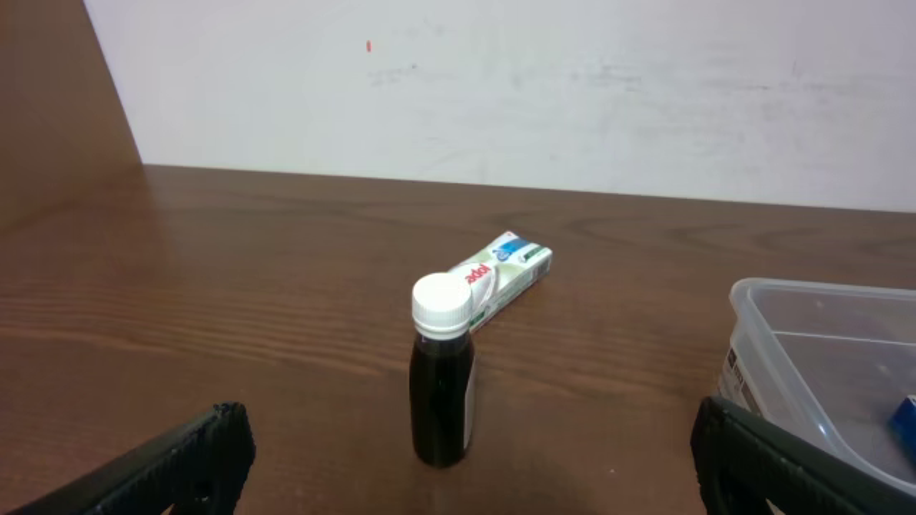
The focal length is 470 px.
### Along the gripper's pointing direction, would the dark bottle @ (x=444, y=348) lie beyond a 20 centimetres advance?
no

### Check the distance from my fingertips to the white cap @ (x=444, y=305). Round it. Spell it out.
thirteen centimetres

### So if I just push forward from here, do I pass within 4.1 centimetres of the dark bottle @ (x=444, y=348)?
no

